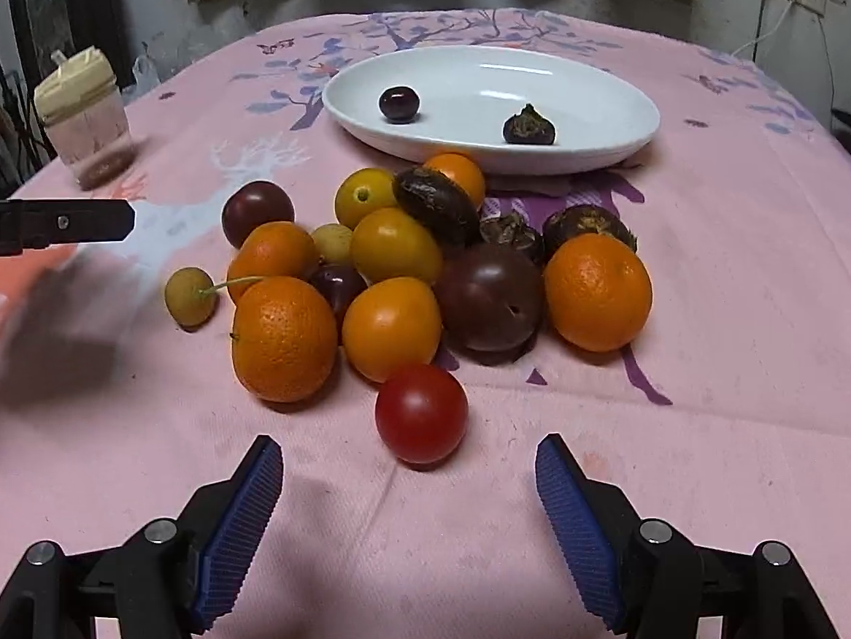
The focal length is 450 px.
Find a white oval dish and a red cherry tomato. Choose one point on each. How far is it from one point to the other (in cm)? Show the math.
White oval dish: pixel (612, 100), depth ≈ 31.9 cm
Red cherry tomato: pixel (420, 414), depth ≈ 13.2 cm
Offset in the image plane ≈ 27.5 cm
Depth offset = 31.9 − 13.2 = 18.7 cm
Straight-line distance = √(offset in the image plane² + depth offset²) = √(27.5² + 18.7²) = 33.3 cm
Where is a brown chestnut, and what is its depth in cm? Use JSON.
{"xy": [528, 127], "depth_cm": 26.5}
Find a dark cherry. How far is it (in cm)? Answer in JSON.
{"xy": [398, 105], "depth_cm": 29.9}
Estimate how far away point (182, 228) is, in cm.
25.6
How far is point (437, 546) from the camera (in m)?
0.122
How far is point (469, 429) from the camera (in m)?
0.151
